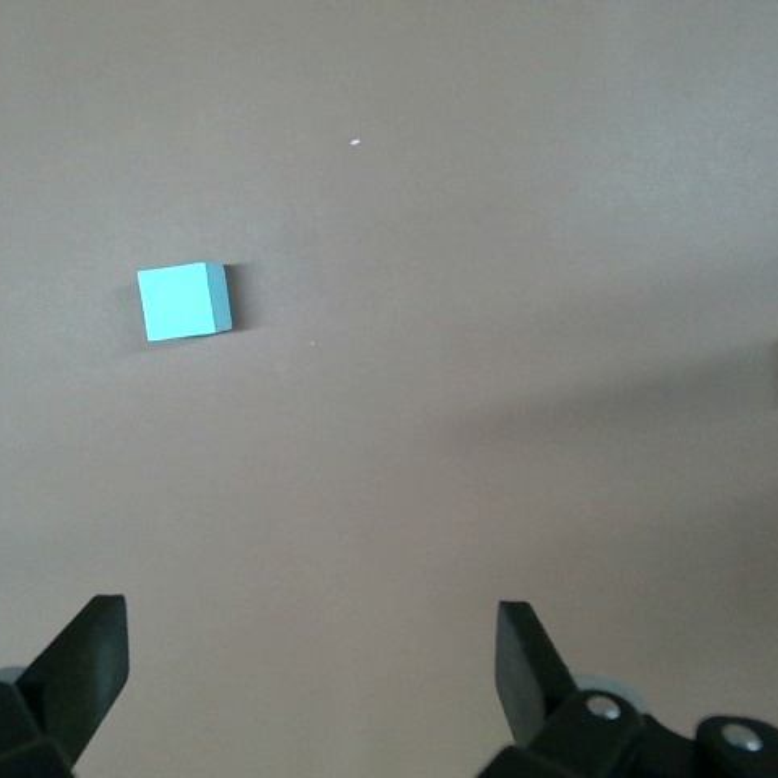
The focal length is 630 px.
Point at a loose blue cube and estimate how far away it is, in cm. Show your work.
Pixel: (183, 300)
Edge pixels: (141, 307), (229, 295)
Apparent size = √((229 - 141)² + (307 - 295)²) = 89 px
Physical size ≈ 7.7 cm
Distance = focal length × physical size / apparent size = 630 × 7.7 / 89 = 54.5 cm
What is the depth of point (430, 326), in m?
0.572
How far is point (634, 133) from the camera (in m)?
0.535
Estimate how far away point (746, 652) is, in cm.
60.2
